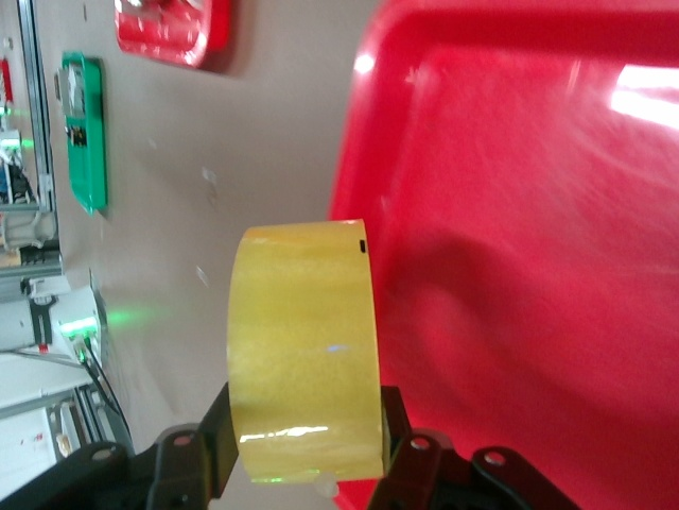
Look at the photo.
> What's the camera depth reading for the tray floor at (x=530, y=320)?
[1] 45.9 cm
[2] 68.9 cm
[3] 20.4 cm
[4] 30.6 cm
3
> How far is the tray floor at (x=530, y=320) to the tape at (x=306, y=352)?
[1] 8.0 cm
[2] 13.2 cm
2
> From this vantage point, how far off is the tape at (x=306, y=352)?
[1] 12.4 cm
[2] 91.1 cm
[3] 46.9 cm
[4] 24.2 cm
1
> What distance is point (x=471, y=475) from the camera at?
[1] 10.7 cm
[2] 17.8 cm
1
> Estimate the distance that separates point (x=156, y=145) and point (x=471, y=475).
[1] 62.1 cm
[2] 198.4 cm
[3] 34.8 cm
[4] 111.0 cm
1
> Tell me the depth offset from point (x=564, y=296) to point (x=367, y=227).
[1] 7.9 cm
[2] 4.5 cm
1
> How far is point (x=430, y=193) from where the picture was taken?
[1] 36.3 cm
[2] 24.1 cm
2
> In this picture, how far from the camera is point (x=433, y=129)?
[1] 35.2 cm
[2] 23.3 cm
2
